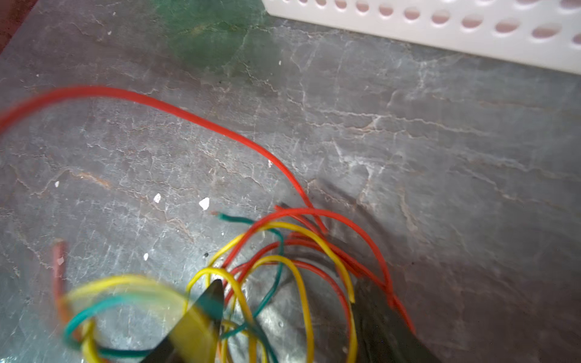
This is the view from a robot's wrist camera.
the surface at 408,224 depth: 4.5 inches
the surface at 437,76 camera range: 5.0 inches
nearest to cam (the surface at 74,207|the surface at 424,300): the surface at 424,300
the surface at 372,274 distance to camera: 4.5 inches
